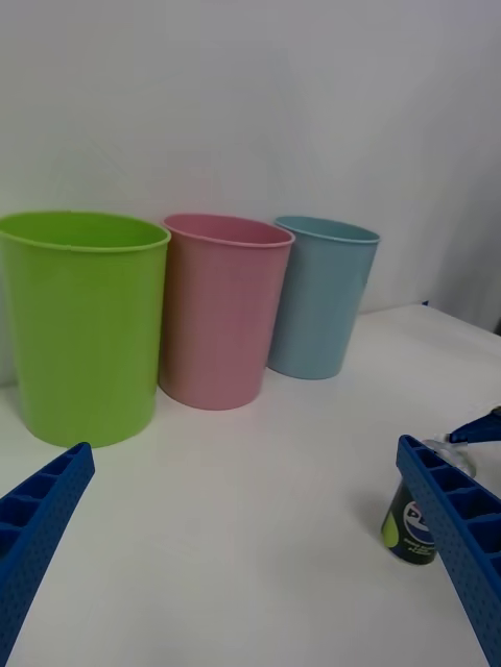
Q1. Looking at this photo, what's the depth of the point at (154,553)? [cm] No need to be exact.
A1. 35 centimetres

Q2. Looking at this photo, what's the depth of the point at (463,291)? [cm] No need to be exact.
A2. 124 centimetres

Q3. Looking at this photo, what's the depth of the point at (112,202)? [cm] No need to be exact.
A3. 52 centimetres

Q4. Looking at this photo, what's the depth of the point at (219,391)? [cm] No need to be exact.
A4. 53 centimetres

Q5. Looking at this photo, what's the depth of the point at (206,195)? [cm] No need to be exact.
A5. 59 centimetres

Q6. Looking at this photo, what's the depth of the point at (480,186)? [cm] No need to be exact.
A6. 102 centimetres

Q7. The point at (224,313) — depth? [cm] No need to be exact.
A7. 48 centimetres

